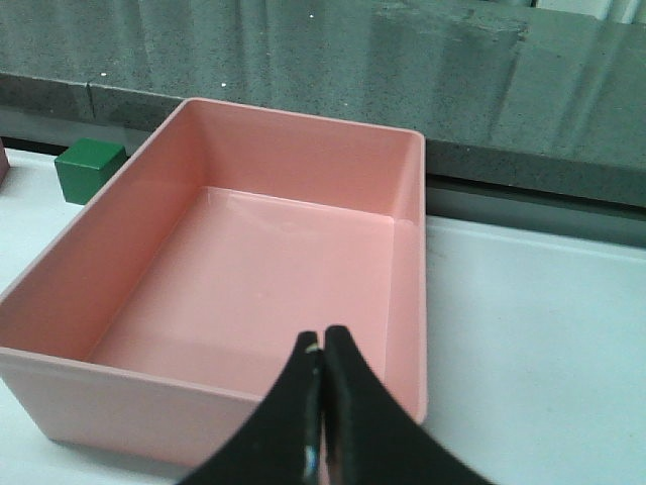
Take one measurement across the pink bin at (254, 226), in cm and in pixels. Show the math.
Physical size ≈ 25.3 cm
Edge pixels: (13, 284), (424, 279)
Size in pixels = √((424 - 13)² + (284 - 279)²) = 411 px
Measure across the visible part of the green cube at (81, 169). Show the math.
Physical size ≈ 6.6 cm
Edge pixels: (63, 188), (109, 142)
Size in pixels = √((109 - 63)² + (188 - 142)²) = 65 px
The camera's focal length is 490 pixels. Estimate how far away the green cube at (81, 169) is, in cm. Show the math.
Depth = focal length × physical size / size in pixels = 490 × 6.6 / 65 = 49.8 cm
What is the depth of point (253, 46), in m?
0.66
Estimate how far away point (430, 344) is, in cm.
40.8
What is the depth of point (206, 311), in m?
0.41
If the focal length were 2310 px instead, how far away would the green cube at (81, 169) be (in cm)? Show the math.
Depth = focal length × physical size / size in pixels = 2310 × 6.6 / 65 = 234.6 cm
